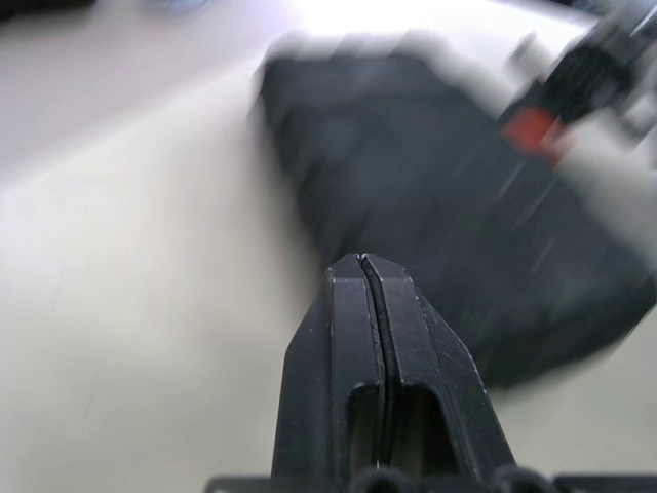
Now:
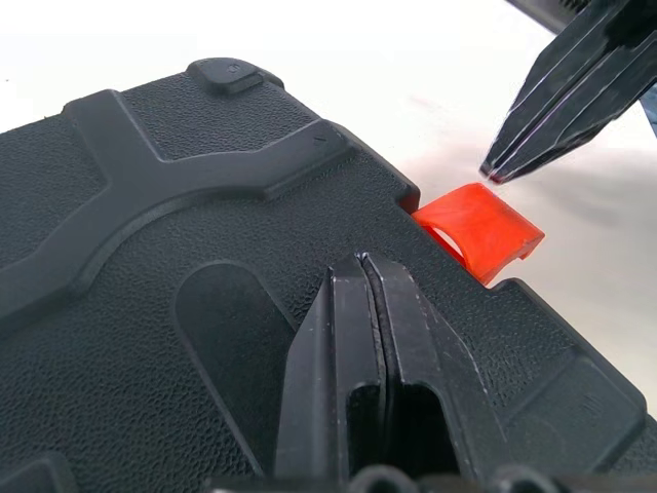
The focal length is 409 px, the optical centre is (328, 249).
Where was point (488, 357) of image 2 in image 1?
[530, 158]
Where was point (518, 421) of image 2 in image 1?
[538, 174]
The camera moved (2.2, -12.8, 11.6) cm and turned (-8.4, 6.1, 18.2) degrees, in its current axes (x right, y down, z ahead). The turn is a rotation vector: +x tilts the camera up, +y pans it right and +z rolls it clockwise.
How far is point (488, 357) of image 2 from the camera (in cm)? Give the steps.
Match in image 1: (530, 158)
Lens distortion: small
Without the rotation = (530, 158) rotated by (8.4, -6.1, -18.2) degrees = (441, 45)
Shift in y = 45 - 357 = -312 px
Pixels from centre = 45 - 249 = -204 px
Depth = (focal length * move down - pixels from centre * move ahead) / shift = (409 * (-12.8) - (-204) * 11.6) / (-312) = (-5235.2 - (-2366.4)) / (-312) = -2868.8 / (-312) = 9.2 cm
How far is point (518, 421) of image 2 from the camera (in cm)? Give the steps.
Match in image 1: (538, 174)
Lens distortion: small
Without the rotation = (538, 174) rotated by (8.4, -6.1, -18.2) degrees = (452, 59)
Shift in y = 59 - 421 = -362 px
Pixels from centre = 59 - 249 = -190 px
Depth = (focal length * move down - pixels from centre * move ahead) / shift = (409 * (-12.8) - (-190) * 11.6) / (-362) = (-5235.2 - (-2204)) / (-362) = -3031.2 / (-362) = 8.4 cm
